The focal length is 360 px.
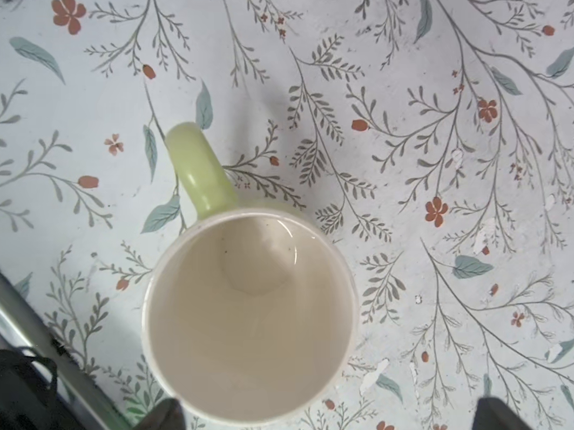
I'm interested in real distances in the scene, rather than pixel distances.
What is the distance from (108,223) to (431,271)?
0.705 feet

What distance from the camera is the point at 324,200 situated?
242 mm

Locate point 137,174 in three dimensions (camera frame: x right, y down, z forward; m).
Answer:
(-0.088, -0.023, 0.233)

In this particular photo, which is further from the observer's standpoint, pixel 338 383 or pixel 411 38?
pixel 338 383

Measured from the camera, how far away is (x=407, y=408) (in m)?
0.27

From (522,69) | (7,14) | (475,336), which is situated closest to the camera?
(7,14)

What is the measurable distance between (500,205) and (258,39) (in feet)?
0.65

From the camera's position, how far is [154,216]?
0.779 ft

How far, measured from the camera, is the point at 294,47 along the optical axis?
227mm

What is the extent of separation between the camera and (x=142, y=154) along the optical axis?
23.2 centimetres

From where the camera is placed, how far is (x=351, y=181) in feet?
0.79

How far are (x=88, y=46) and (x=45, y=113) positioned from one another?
0.142ft

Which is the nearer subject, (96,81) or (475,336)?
(96,81)

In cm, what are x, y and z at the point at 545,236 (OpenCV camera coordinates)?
(19.9, 1.6, 25.5)

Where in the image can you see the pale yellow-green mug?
(250, 318)

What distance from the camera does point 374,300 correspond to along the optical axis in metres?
0.25

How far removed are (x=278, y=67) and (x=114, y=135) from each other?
0.341 feet

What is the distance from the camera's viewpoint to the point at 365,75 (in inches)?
9.12
